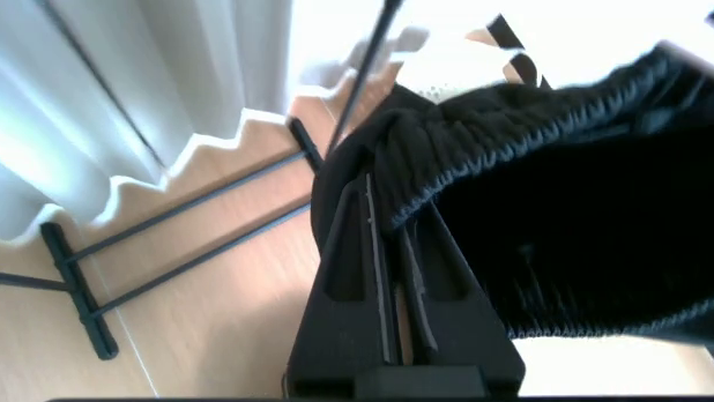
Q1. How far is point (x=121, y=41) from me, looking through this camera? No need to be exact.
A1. 68 centimetres

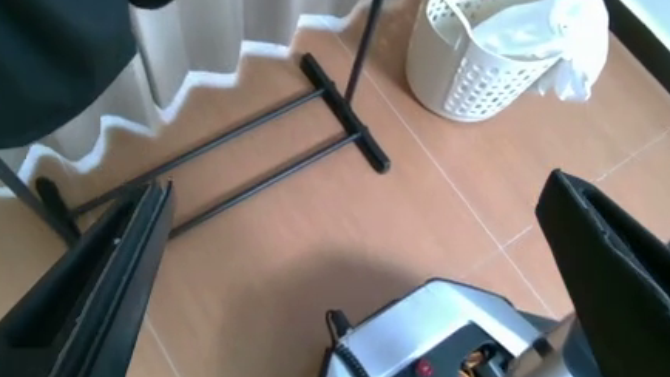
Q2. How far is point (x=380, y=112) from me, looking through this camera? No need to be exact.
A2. 148 centimetres

